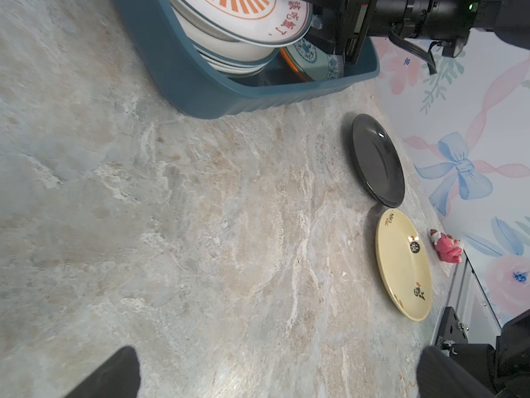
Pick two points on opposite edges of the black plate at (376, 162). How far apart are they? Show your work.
Real span ≈ 14.9 cm
Edges: (355, 116), (397, 206)
Apparent span = √((397 - 355)² + (206 - 116)²) = 99 px
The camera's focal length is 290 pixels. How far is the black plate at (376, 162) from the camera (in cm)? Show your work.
Distance = focal length × real span / apparent span = 290 × 14.9 / 99 = 43.6 cm
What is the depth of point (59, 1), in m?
0.213
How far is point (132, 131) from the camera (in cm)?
22.1
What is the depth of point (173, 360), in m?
0.193
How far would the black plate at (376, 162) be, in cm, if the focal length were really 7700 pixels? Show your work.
Distance = focal length × real span / apparent span = 7700 × 14.9 / 99 = 1158.9 cm
